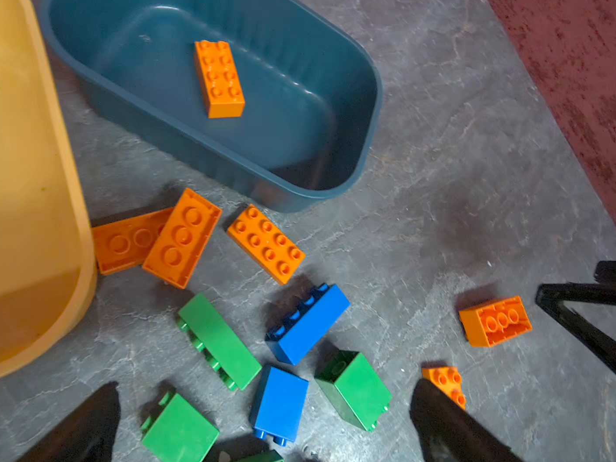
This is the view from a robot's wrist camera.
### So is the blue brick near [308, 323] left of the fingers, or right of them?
right

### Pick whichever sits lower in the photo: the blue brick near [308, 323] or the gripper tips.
the gripper tips

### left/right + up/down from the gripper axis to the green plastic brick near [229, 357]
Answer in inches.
0.9 inches left, 2.8 inches down

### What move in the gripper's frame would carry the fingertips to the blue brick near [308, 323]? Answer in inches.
1.3 inches right, 2.6 inches down, 4.1 inches forward

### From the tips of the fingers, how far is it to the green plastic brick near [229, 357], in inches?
4.2 inches

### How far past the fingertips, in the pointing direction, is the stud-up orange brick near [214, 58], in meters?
0.246 meters

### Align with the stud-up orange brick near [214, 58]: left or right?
left

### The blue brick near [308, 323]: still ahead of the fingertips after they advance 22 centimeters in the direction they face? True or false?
false

